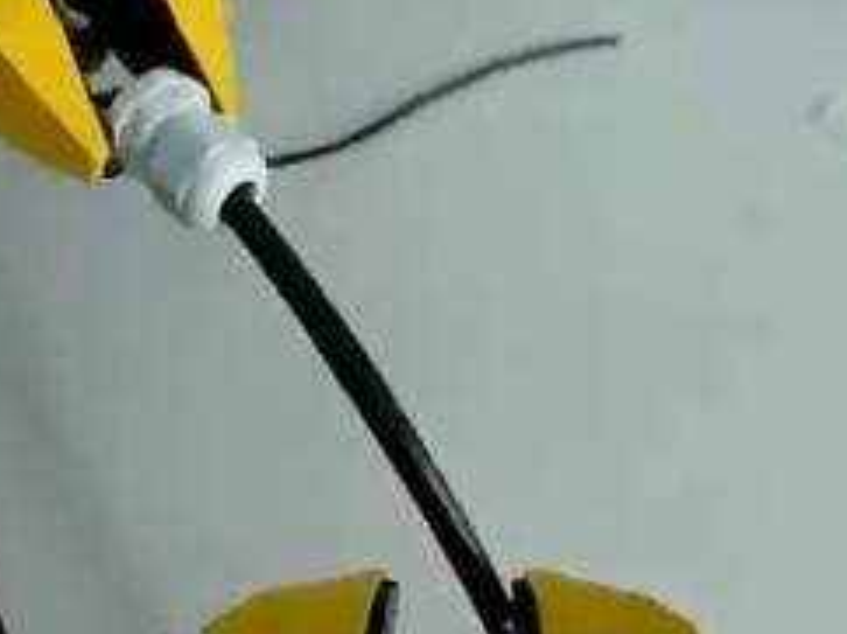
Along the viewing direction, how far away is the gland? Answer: 12.2 centimetres
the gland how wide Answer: 1.9 centimetres
